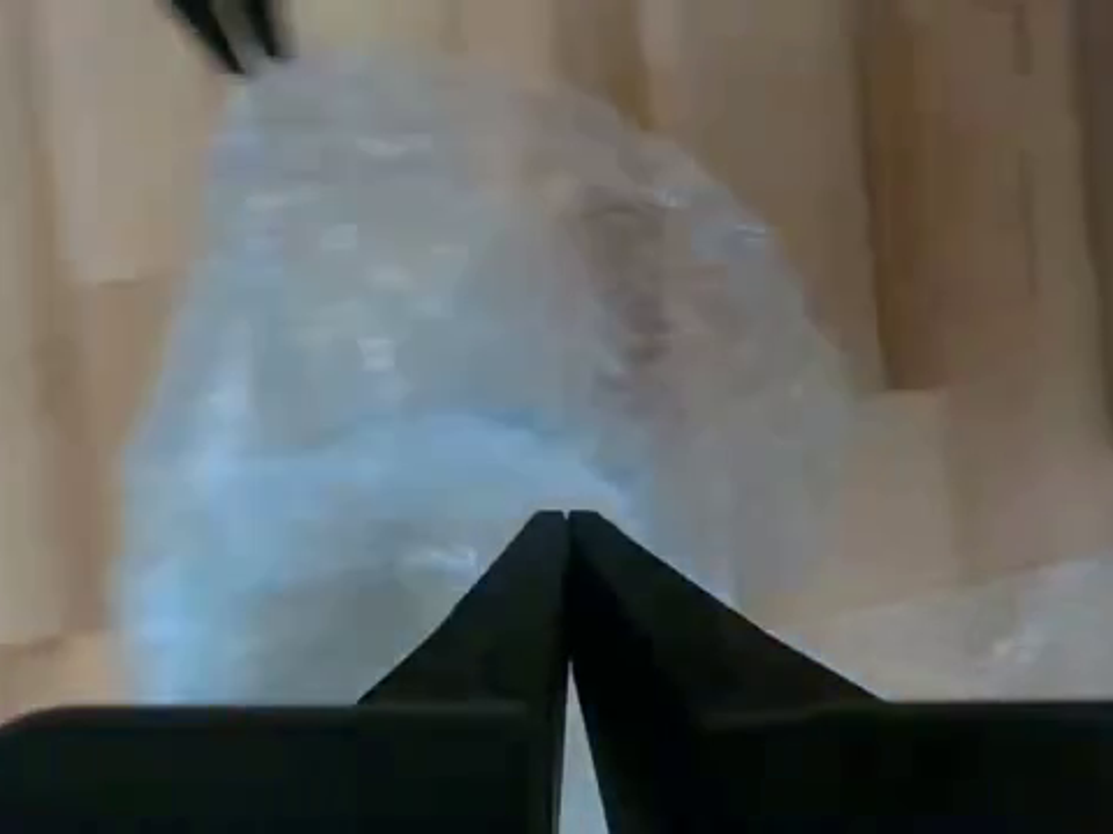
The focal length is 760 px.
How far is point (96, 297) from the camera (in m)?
0.212
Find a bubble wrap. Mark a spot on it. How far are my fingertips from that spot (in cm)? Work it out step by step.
Where the fingertips would meet: at (582, 549), depth ≈ 10.9 cm
Bubble wrap: at (497, 337), depth ≈ 22.4 cm
Forward = object depth − fingertip depth = 22.4 − 10.9 = 11.5 cm
Right of the fingertips ≈ -1.4 cm
Down from the fingertips ≈ -4.3 cm
Straight-line distance = √(forward² + right² + down²) = √(11.5² + (-1.4)² + (-4.3)²) = 12.4 cm
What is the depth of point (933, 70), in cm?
23.7
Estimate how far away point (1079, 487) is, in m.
0.245
